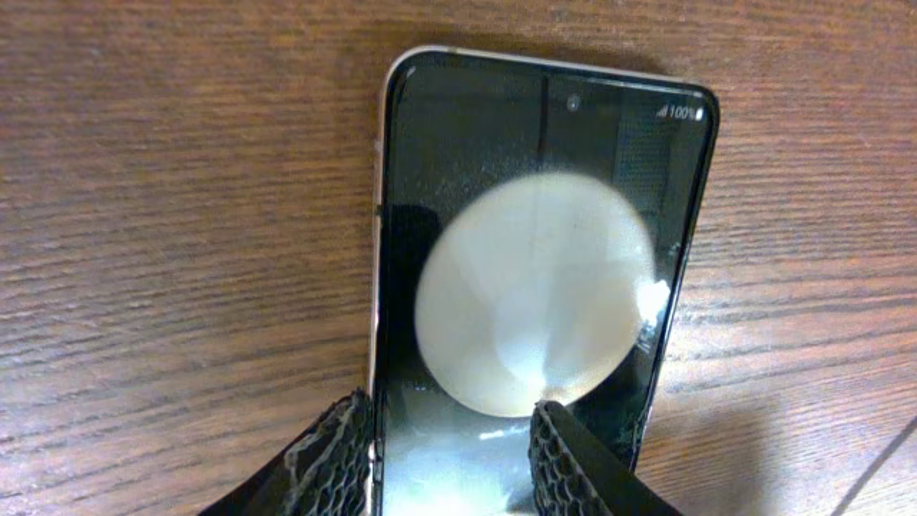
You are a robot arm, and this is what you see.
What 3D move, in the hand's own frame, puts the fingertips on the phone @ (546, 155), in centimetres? right by 1.8 centimeters, up by 5.0 centimeters, forward by 2.0 centimeters
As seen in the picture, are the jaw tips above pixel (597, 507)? yes
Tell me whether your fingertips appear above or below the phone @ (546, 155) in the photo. below
